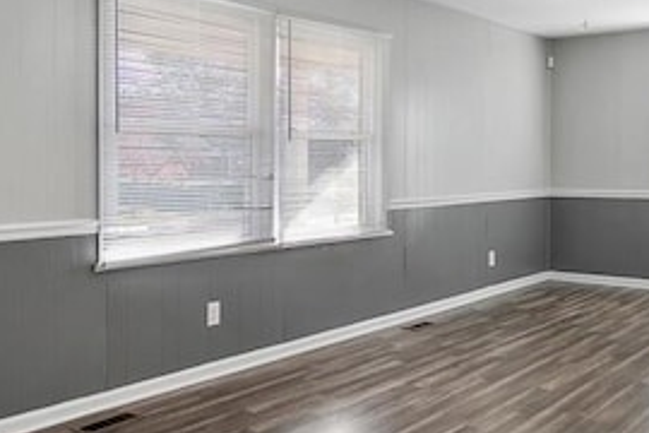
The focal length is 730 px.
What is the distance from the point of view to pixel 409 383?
4.11 meters

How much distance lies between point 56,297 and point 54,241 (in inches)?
10.3

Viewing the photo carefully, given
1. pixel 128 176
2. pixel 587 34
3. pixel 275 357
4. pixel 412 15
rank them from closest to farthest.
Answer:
pixel 128 176
pixel 275 357
pixel 412 15
pixel 587 34

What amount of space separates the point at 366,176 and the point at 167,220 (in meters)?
1.66

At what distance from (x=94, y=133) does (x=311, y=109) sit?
1467 mm

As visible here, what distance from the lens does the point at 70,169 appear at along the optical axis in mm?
3762

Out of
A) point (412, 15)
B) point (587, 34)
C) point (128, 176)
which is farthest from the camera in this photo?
point (587, 34)

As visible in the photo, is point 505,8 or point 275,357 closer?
point 275,357

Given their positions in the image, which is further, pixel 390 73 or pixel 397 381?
pixel 390 73

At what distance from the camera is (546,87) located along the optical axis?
7.25 metres

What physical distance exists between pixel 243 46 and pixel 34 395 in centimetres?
212

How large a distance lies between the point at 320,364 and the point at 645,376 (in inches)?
75.7

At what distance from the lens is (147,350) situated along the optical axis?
161 inches

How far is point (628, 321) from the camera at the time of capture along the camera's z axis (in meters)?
5.37

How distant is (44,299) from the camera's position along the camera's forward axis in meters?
3.71

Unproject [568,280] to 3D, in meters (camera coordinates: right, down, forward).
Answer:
(2.51, 0.65, 7.21)

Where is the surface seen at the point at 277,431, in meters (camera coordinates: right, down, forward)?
(-0.18, 0.97, 3.49)

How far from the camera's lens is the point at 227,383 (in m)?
4.25

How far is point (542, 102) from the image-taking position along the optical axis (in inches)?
283

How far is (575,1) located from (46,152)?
4030mm

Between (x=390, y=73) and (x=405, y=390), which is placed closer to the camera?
(x=405, y=390)

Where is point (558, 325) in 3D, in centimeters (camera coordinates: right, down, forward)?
(178, 82, 534)

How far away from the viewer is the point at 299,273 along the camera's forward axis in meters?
4.82
